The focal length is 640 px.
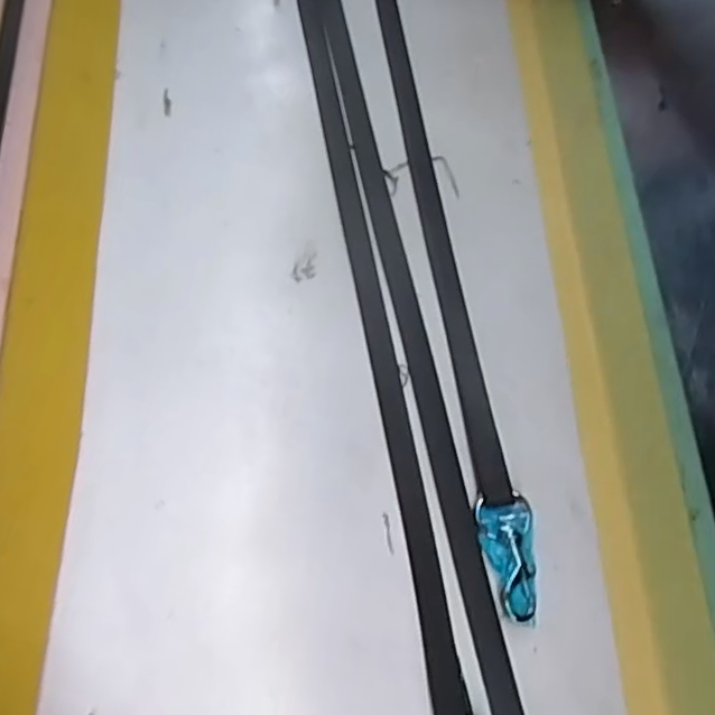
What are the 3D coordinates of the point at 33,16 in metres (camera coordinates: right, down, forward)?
(-0.185, -0.195, 0.337)

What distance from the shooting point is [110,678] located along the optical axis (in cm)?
25.5

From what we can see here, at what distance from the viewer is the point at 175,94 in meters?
0.33

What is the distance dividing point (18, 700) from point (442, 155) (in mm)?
309

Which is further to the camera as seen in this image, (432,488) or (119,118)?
(119,118)

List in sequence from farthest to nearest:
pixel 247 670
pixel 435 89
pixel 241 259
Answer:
pixel 435 89 → pixel 241 259 → pixel 247 670

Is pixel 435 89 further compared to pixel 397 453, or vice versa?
pixel 435 89

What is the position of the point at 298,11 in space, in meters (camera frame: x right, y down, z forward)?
(-0.034, -0.199, 0.351)

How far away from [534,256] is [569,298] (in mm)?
27

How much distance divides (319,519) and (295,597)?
33 millimetres

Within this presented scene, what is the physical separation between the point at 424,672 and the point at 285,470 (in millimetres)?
96

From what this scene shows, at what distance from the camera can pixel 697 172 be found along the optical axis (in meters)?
0.35

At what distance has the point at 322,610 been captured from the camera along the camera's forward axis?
10.79 inches

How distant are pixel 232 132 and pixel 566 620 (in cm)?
27.6

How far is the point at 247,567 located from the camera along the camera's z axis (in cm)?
27.6

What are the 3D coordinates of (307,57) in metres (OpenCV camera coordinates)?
(-0.028, -0.167, 0.344)

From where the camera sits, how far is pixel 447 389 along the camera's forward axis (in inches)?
11.77

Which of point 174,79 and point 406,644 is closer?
point 406,644

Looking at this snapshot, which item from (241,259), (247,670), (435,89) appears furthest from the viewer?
(435,89)

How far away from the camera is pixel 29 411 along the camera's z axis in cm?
27.7

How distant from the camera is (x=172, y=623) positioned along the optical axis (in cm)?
26.4

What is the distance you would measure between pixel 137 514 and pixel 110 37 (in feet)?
0.85

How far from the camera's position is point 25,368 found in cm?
28.0
